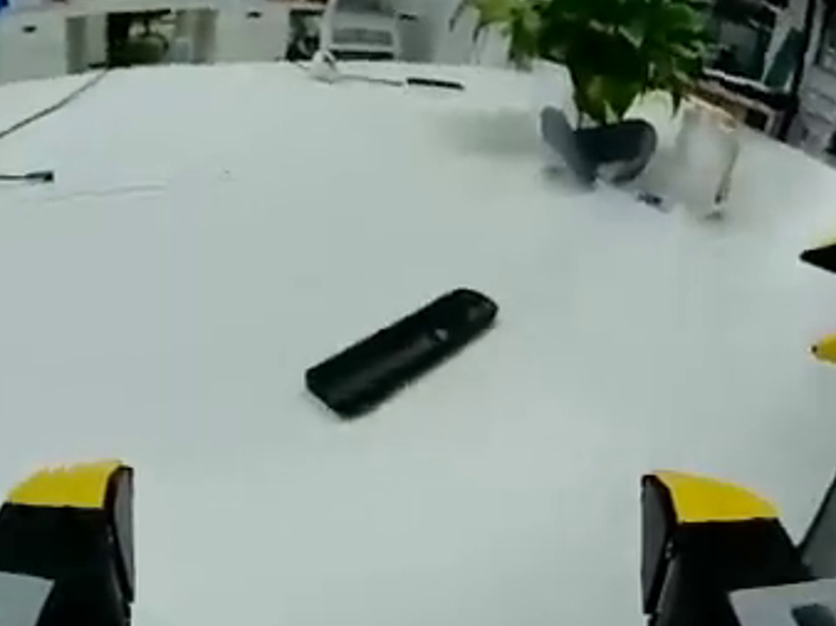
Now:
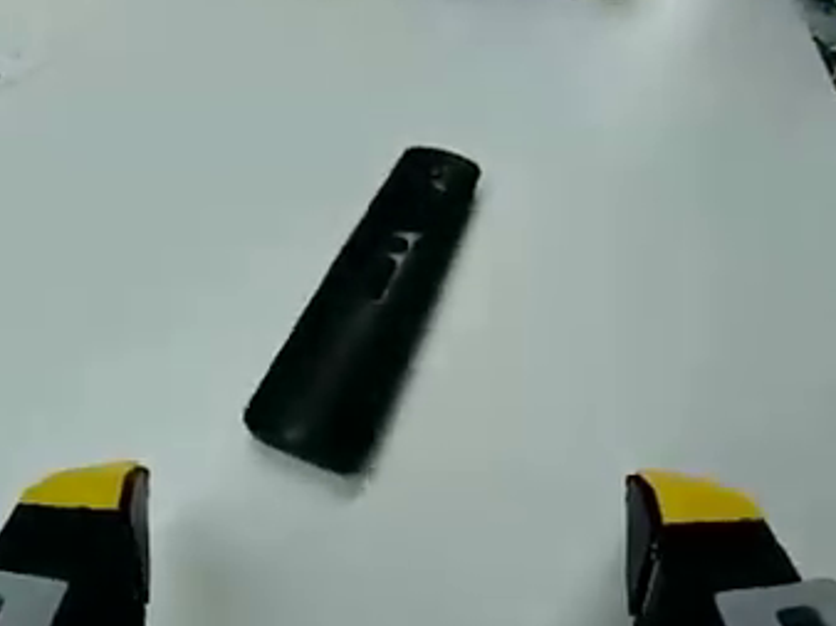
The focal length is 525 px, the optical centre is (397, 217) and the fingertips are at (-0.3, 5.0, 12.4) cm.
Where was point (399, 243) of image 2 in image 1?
[434, 335]
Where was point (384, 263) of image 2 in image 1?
[414, 339]
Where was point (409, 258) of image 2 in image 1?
[433, 345]
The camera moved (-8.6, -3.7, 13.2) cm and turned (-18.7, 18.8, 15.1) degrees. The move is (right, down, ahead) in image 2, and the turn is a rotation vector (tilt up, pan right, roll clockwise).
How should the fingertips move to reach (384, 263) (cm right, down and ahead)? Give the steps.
Same point in image 1: (414, 339)
Lens distortion: small
Corrected for the turn = (414, 339) rotated by (18.7, -18.8, -15.1) degrees = (248, 182)
Disparity in x = 248 - 384 = -136 px
Pixels from centre = 248 - 397 = -149 px
Depth = (focal length × move right - pixels from centre × move ahead) / disparity = (525 × (-8.6) - (-149) × 13.2) / (-136) = (-4515 - (-1966.8)) / (-136) = -2548.2 / (-136) = 18.7 cm
Right of the camera = (x - centre x) × depth / focal length = (384 - 397) × 18.7 / 525 = -0.5 cm
Down from the camera = (y - centre y) × depth / focal length = (263 - 217) × 18.7 / 525 = 1.6 cm
Offset = (right, down, depth) - fingertips = (-0.5, 1.6, 18.7) - (-0.3, 5.0, 12.4) = (-0.2, -3.4, 6.3) cm
Would the fingertips close on that exact spot? no
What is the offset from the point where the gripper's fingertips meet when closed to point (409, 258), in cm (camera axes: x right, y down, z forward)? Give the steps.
Same point in image 1: (433, 345)
Lens distortion: small
Corrected for the turn = (433, 345) rotated by (18.7, -18.8, -15.1) degrees = (269, 182)
Disparity in x = 269 - 409 = -140 px
Pixels from centre = 269 - 397 = -128 px
Depth = (focal length × move right - pixels from centre × move ahead) / disparity = (525 × (-8.6) - (-128) × 13.2) / (-140) = (-4515 - (-1689.6)) / (-140) = -2825.4 / (-140) = 20.2 cm
Right of the camera = (x - centre x) × depth / focal length = (409 - 397) × 20.2 / 525 = 0.5 cm
Down from the camera = (y - centre y) × depth / focal length = (258 - 217) × 20.2 / 525 = 1.6 cm
Offset = (right, down, depth) - fingertips = (0.5, 1.6, 20.2) - (-0.3, 5.0, 12.4) = (0.8, -3.4, 7.8) cm
Would the fingertips close on that exact spot? no
